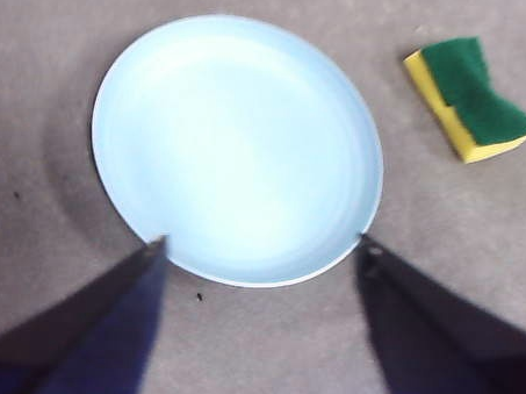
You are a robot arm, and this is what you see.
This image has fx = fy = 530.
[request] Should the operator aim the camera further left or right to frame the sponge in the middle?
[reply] right
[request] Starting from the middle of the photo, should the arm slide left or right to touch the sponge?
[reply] right
